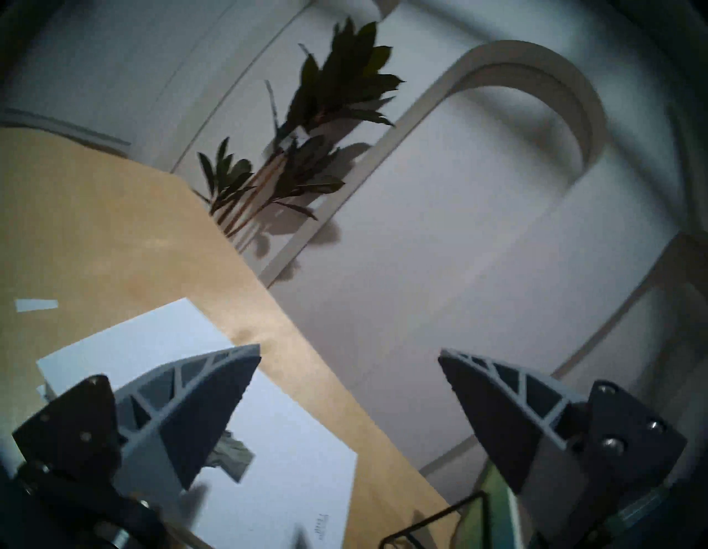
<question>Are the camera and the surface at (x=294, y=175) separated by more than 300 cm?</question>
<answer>no</answer>
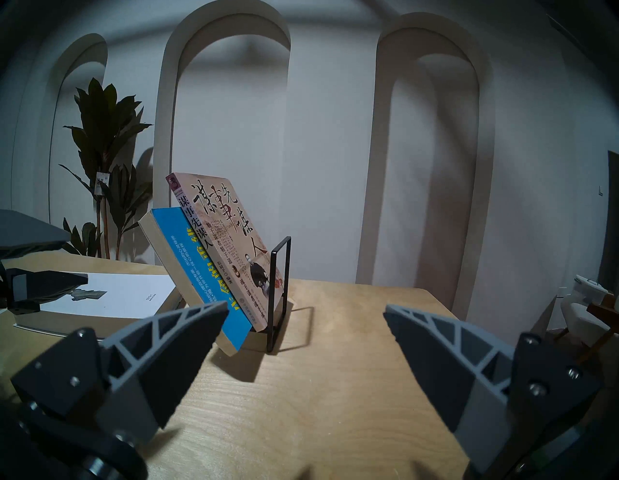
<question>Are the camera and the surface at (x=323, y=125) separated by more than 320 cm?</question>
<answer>no</answer>
